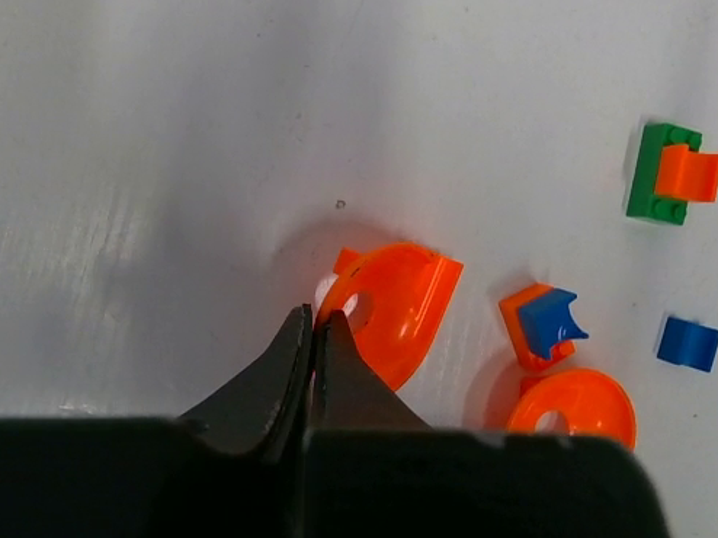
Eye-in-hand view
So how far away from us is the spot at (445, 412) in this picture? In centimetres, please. I'd say 18.5 centimetres.
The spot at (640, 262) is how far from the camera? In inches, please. That's 7.9 inches.
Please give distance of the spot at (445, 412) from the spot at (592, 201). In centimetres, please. Approximately 8.5 centimetres.
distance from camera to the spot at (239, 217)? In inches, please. Roughly 6.2 inches.
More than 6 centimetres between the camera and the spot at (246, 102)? yes
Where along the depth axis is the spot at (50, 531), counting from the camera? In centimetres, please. About 3.0 centimetres from the camera.
